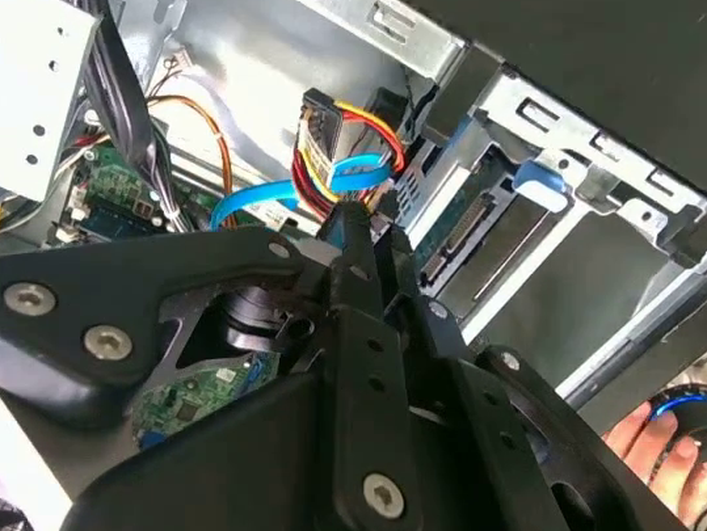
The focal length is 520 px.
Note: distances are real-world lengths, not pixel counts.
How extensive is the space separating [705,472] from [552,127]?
420 mm

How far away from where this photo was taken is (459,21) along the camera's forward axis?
0.12 m

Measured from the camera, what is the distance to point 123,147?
20.8 cm

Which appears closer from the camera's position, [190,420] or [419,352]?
[419,352]

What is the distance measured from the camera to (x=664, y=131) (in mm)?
141

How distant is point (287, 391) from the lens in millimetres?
81

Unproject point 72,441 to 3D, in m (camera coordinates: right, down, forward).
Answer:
(-0.035, 0.022, 0.063)

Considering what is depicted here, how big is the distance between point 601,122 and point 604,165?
0.054 ft

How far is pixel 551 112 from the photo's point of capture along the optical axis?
0.466ft

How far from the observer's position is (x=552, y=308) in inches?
10.15

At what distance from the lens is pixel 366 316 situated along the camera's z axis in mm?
99

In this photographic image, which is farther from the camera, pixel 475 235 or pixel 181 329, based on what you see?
pixel 475 235

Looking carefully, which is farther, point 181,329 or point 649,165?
point 649,165

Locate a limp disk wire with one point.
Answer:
(357,180)

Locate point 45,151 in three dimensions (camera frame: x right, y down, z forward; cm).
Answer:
(-9.2, -3.4, 15.0)

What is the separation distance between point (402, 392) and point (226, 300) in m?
0.04

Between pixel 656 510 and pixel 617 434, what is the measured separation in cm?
37.9

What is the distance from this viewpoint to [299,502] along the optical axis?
64 millimetres
